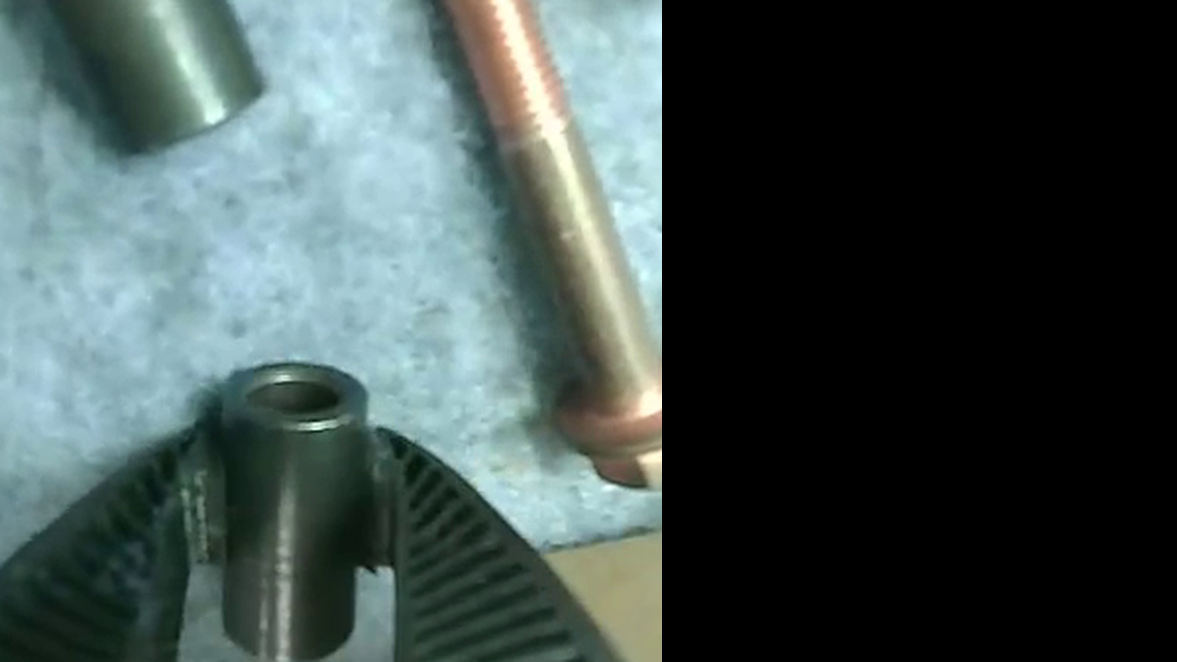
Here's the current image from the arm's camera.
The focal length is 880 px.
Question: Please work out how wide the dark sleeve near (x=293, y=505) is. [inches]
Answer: 0.7

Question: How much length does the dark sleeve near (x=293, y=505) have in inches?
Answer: 1.4

